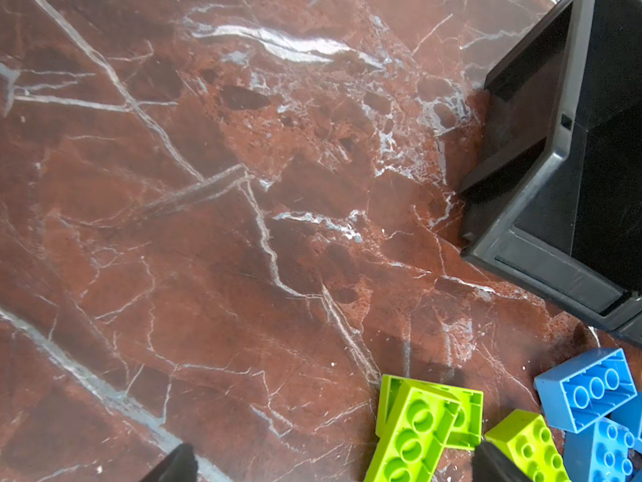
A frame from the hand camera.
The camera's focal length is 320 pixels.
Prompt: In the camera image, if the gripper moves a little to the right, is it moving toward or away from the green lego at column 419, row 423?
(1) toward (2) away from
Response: (1) toward

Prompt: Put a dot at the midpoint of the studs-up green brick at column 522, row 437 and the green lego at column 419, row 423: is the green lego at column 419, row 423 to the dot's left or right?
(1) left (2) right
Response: (1) left

